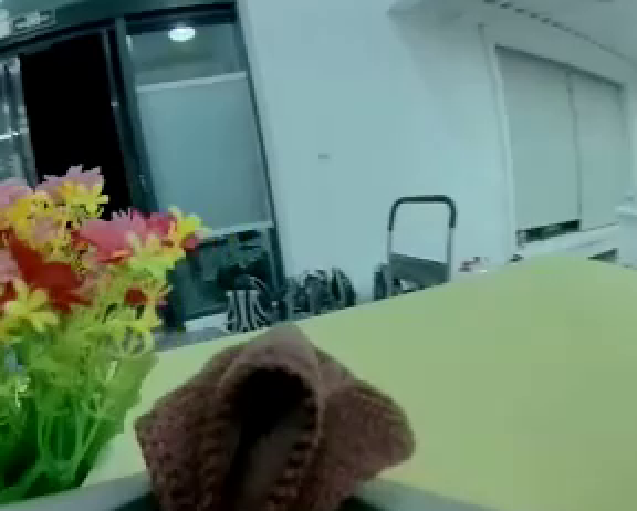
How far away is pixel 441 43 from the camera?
2767 mm

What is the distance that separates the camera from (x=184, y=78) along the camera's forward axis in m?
2.374

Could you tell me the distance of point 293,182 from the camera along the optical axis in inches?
96.56

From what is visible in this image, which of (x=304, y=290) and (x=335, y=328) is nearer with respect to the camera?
(x=335, y=328)

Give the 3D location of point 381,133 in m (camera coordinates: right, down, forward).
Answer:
(0.512, -0.963, 2.654)

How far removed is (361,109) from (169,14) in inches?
65.24

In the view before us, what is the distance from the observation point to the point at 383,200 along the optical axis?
8.959 feet

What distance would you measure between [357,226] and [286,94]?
1.128m

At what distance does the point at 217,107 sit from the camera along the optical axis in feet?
8.113

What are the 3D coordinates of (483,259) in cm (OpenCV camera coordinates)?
(155.7, 1.8, 311.0)

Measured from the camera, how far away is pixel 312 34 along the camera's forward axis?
92.95 inches

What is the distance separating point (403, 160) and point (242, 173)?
1.309m

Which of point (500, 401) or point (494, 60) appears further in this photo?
point (494, 60)

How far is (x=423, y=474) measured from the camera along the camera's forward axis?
0.590ft

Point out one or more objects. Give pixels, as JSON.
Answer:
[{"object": "brown knitted cloth", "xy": [262, 454]}]

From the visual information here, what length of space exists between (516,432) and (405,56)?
3.089m

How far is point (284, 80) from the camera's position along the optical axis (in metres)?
2.334

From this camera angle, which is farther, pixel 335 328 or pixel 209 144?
pixel 209 144
